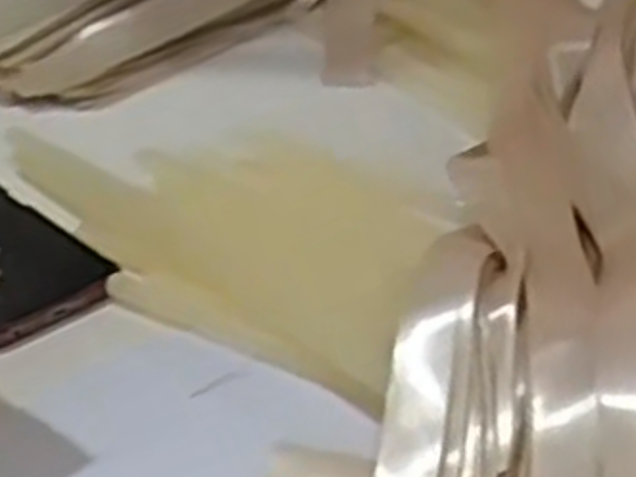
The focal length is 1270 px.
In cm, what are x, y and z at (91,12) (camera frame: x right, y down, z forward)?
(-14.0, -14.0, 78.9)

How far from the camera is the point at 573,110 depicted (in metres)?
0.64

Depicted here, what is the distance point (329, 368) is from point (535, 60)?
0.25 meters

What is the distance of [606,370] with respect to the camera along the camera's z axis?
43.5 cm

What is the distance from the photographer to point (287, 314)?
535 mm

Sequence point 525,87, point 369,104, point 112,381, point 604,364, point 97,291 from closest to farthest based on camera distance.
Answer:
point 604,364 < point 112,381 < point 97,291 < point 525,87 < point 369,104

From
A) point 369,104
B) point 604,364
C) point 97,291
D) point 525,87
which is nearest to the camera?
point 604,364

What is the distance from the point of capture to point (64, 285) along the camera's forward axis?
1.921ft

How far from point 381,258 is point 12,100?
0.32m

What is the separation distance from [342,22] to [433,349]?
391 mm

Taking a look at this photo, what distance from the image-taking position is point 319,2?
0.86 metres

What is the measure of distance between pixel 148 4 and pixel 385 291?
0.36 m

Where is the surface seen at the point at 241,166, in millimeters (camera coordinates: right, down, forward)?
(-39, -36, 639)

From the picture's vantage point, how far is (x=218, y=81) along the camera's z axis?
2.542 feet

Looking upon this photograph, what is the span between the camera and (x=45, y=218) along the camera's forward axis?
632mm

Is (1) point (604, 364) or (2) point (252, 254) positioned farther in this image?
(2) point (252, 254)

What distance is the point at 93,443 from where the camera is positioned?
19.50 inches

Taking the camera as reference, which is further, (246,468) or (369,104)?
(369,104)

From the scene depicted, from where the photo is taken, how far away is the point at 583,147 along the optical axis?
0.62 metres

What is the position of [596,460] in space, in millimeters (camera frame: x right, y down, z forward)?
(91, 73, 417)

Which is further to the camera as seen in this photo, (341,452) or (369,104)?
(369,104)

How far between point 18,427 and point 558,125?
0.30 m
